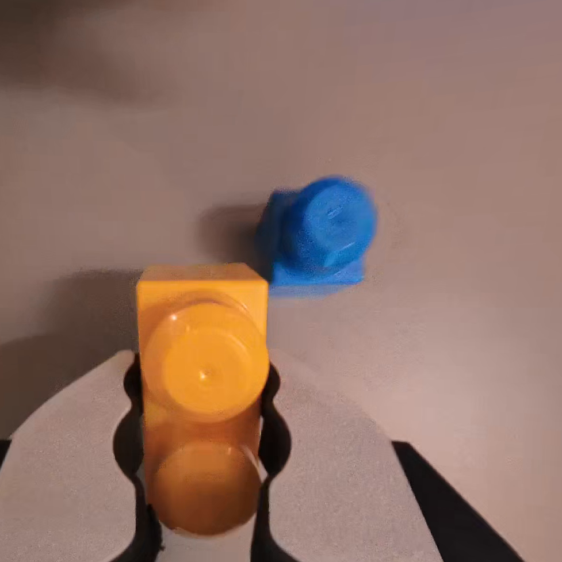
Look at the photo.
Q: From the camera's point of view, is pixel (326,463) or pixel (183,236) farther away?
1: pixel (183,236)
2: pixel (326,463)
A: 1
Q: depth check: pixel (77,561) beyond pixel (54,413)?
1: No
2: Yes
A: 1
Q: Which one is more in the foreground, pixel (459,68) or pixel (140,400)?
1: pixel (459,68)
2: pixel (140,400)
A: 2
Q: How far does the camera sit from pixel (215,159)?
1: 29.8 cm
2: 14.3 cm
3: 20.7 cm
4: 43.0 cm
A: 3
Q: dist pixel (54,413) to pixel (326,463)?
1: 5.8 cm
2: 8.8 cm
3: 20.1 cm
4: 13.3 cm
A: 1
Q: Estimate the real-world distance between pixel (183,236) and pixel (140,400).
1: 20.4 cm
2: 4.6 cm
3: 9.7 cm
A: 3
